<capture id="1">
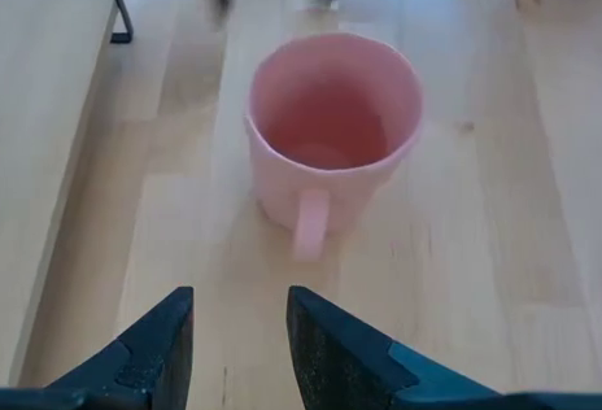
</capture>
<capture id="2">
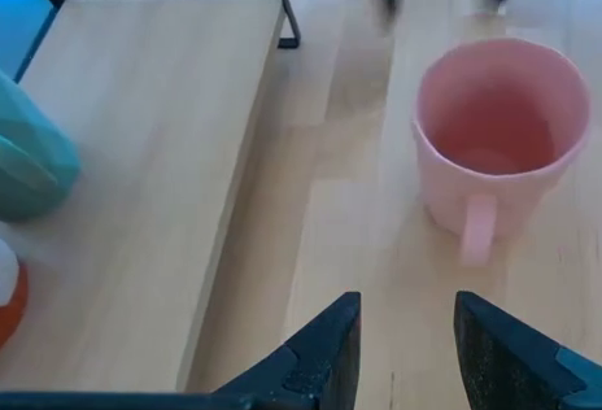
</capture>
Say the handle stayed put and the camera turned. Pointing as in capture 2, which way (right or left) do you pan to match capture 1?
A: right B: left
A

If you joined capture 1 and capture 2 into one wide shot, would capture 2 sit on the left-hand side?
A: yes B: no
A

